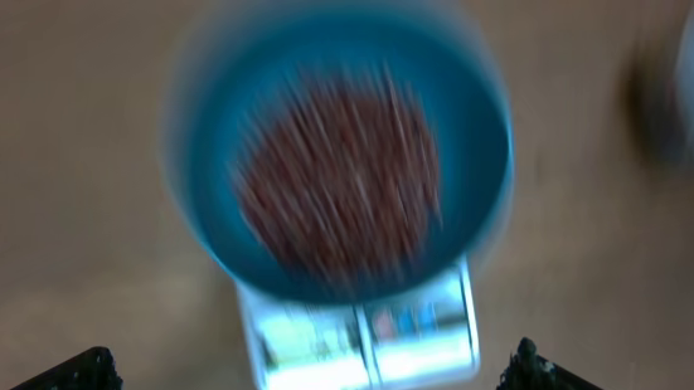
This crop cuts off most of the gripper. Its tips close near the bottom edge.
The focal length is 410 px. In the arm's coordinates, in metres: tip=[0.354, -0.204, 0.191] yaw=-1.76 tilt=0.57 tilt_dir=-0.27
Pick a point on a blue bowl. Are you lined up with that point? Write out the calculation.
Blue bowl: pixel (204, 215)
Going straight down, the gripper lands at: (304, 309)
Gap right in the image: about -0.052 m
Gap up in the image: about 0.051 m
Image right, in the arm's axes = (cos(yaw), sin(yaw)) = (cos(-1.76), sin(-1.76)) = (-0.188, -0.982)
Image up, in the arm's axes = (-sin(yaw), cos(yaw)) = (0.982, -0.188)
Move = gap right * image right + gap up * image up = -0.052 * (-0.188, -0.982) + 0.051 * (0.982, -0.188) = (0.060, 0.041) m
Target = tip + move = (0.354, -0.204) + (0.060, 0.041) = (0.414, -0.163) m
Distance to move = sqrt(0.060^2 + 0.041^2) = 0.073 m
Lined up (within 0.02 m)? 0.073 >= 0.02, so no
